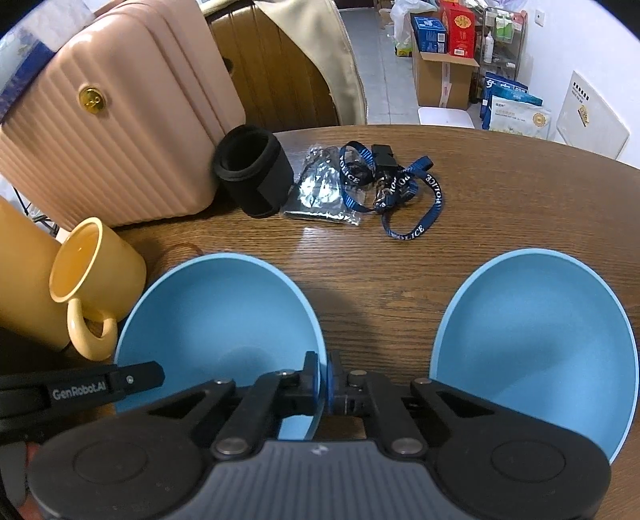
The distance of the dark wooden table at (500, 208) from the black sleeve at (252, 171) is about 23.2 cm.
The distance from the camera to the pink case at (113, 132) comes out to 17.5 cm.
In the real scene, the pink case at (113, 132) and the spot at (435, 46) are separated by 163.3 cm, point to point.
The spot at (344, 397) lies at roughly 9.6 cm from the camera.
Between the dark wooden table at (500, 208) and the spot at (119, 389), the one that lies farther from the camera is the dark wooden table at (500, 208).
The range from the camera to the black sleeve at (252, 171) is 23.2 cm.
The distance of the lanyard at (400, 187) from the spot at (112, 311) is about 30.7 cm.
